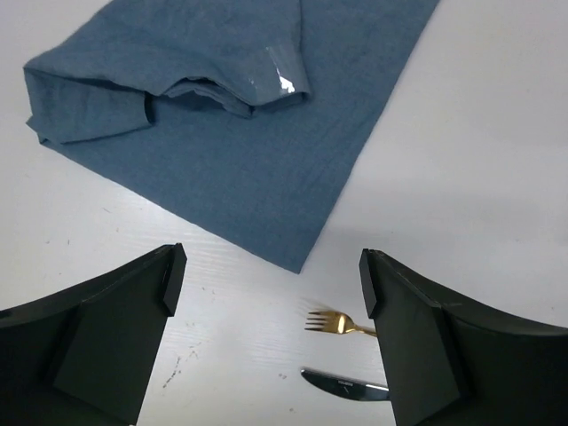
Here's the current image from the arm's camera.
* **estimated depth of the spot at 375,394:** 38.4 cm
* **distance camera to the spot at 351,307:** 38.2 cm
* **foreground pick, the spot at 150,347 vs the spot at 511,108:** the spot at 150,347
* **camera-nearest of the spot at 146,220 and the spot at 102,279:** the spot at 102,279
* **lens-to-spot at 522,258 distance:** 37.6 cm
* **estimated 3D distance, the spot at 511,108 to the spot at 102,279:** 41.3 cm
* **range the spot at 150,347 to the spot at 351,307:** 29.1 cm
